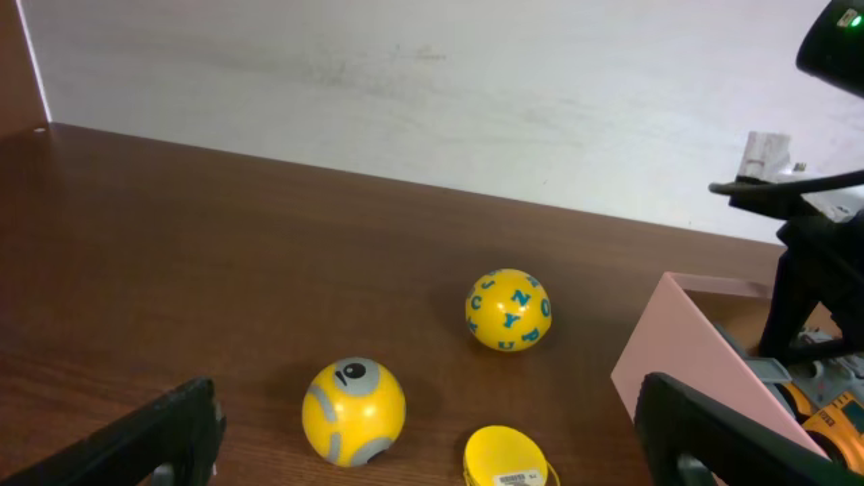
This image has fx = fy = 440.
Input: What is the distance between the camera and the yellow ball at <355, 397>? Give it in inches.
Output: The depth is 9.0 inches.
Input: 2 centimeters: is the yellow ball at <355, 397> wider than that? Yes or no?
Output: Yes.
